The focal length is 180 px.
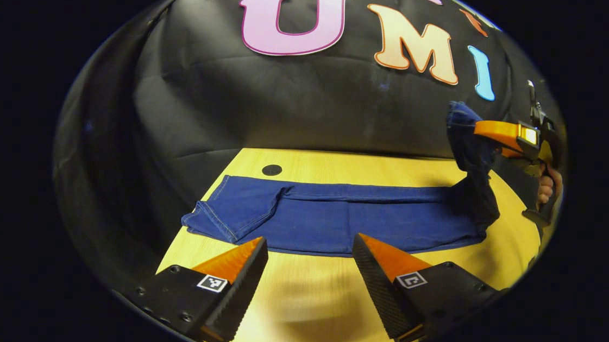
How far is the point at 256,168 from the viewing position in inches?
18.60

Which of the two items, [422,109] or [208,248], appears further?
[422,109]

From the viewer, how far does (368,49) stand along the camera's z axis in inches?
12.49

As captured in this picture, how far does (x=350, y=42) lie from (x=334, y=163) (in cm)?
39.1

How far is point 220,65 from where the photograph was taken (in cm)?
36.3

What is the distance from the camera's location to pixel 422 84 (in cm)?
35.8

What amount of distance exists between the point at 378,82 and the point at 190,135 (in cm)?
62.8

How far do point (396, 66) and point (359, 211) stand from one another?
43.4cm

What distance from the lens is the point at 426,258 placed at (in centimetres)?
21.8

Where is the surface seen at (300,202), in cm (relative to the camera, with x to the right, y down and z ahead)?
(-0.9, 7.6, 36.2)

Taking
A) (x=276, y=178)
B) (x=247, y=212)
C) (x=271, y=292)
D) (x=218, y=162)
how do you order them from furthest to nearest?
(x=218, y=162) → (x=276, y=178) → (x=247, y=212) → (x=271, y=292)

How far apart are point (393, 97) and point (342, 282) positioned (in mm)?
505

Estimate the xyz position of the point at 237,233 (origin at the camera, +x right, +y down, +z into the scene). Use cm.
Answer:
(-12.0, 12.6, 27.6)

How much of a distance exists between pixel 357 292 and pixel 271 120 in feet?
1.67

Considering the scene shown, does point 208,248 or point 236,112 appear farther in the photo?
point 236,112

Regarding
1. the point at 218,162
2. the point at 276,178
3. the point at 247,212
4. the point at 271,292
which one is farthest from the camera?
the point at 218,162

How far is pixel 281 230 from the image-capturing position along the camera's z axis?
0.30 m

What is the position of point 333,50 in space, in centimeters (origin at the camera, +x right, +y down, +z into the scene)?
(7.2, -34.4, 33.2)

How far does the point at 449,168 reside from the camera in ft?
1.59

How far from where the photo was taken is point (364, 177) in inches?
17.27

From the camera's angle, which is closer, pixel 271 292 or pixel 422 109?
pixel 271 292

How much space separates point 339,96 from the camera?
0.42 meters

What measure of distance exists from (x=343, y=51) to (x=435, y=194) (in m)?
0.48
